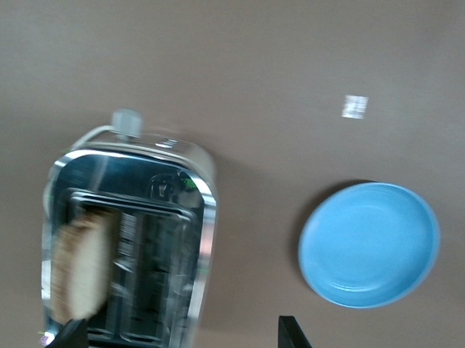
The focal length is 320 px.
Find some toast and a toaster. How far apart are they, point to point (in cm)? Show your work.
Toast: pixel (82, 267), depth ≈ 27.8 cm
Toaster: pixel (127, 249), depth ≈ 30.2 cm
Difference across the image ≈ 3.5 cm
Depth difference = 30.2 - 27.8 = 2.4 cm
Total distance = sqrt(difference across the image^2 + depth difference^2) = sqrt(3.5^2 + 2.4^2) = 4.2 cm
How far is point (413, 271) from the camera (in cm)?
48.6
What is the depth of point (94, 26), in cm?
41.4
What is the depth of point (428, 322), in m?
0.527
